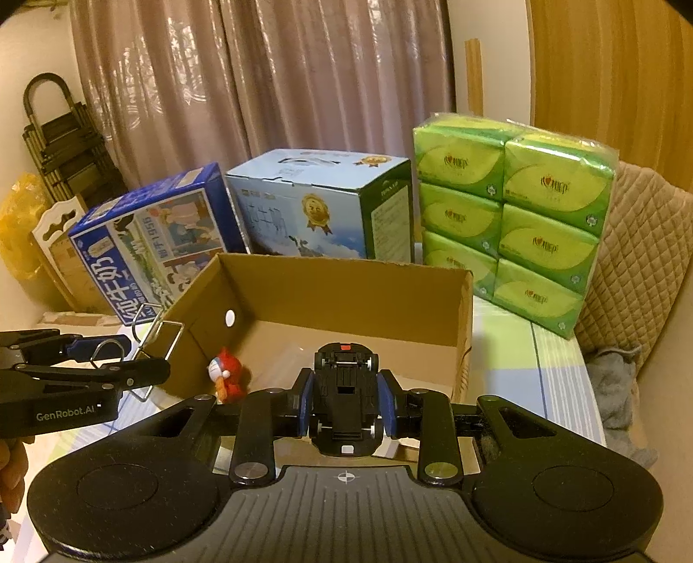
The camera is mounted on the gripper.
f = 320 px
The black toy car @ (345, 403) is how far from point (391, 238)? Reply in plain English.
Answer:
~32.5 centimetres
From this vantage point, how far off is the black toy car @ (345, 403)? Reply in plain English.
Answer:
The depth is 12.6 centimetres.
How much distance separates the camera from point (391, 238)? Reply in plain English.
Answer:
42.1 centimetres from the camera.
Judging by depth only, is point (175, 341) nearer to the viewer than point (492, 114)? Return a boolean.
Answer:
true
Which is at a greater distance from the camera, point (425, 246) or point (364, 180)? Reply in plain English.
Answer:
The more distant is point (425, 246).
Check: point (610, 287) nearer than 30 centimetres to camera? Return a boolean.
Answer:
false
